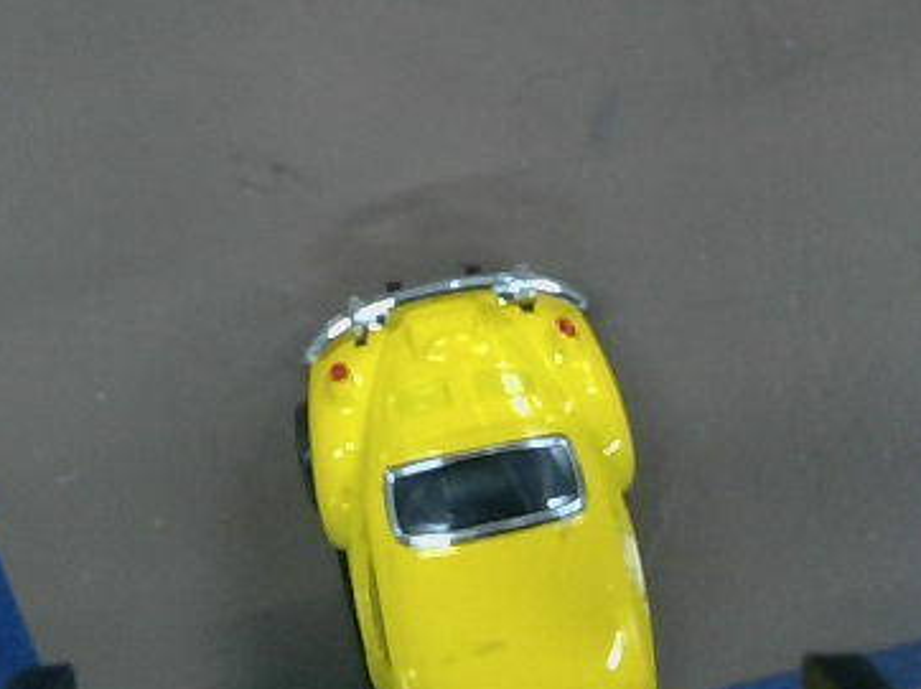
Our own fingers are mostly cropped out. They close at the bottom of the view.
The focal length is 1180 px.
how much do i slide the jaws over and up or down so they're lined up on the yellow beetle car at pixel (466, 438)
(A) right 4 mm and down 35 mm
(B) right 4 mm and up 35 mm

(B) right 4 mm and up 35 mm

